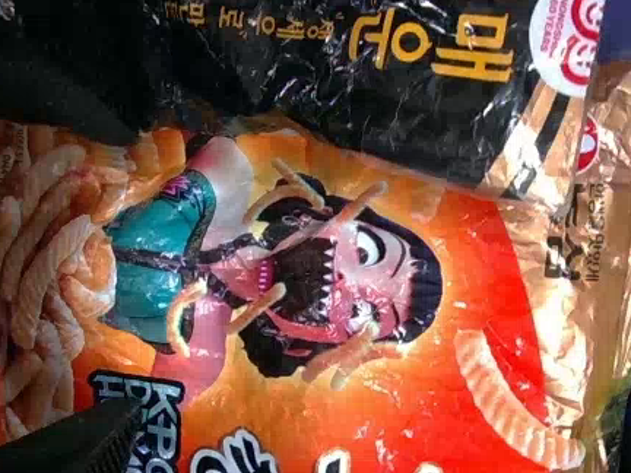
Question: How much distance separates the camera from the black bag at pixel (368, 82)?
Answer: about 14.2cm

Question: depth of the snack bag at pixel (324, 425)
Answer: about 16.3cm

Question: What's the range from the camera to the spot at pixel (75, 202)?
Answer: about 18.4cm

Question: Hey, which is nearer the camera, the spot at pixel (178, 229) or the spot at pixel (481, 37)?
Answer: the spot at pixel (481, 37)

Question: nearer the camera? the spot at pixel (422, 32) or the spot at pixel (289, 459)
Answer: the spot at pixel (422, 32)

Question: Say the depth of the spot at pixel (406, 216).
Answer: about 15.4cm

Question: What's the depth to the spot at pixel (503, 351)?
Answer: about 15.1cm

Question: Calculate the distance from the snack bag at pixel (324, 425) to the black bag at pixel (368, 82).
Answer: about 9.5cm

